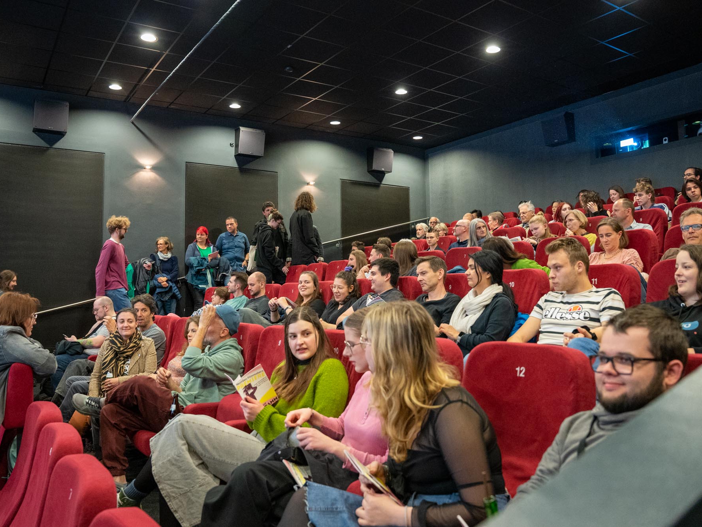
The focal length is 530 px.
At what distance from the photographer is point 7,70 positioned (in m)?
6.57

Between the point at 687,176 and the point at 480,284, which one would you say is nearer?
the point at 480,284

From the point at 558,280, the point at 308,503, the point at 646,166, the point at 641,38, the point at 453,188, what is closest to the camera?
the point at 308,503

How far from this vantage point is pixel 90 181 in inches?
296

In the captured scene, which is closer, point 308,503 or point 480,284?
point 308,503

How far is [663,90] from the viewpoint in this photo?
7413mm

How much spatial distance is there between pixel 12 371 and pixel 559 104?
827 cm

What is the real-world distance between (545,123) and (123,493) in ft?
27.6

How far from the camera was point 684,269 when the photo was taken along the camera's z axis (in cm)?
220

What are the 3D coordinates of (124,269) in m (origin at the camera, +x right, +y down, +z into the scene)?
(-2.59, 0.06, 6.08)

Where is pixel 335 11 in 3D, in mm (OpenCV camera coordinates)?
(-157, -2516, 5294)

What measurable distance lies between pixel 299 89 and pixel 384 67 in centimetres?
136

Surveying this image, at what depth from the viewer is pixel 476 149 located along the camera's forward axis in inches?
394

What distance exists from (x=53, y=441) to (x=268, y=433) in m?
0.72

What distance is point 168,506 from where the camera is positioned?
196 cm

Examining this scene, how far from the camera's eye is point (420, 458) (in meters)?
1.33

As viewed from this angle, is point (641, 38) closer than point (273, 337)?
No

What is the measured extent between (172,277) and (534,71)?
18.4 feet

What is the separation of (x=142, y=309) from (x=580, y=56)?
5828mm

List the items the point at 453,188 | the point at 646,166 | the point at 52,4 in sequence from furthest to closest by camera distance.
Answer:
the point at 453,188 → the point at 646,166 → the point at 52,4

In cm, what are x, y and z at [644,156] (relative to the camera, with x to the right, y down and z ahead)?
(427, -156, 769)

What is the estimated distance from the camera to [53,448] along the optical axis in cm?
158

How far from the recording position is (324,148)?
9667mm
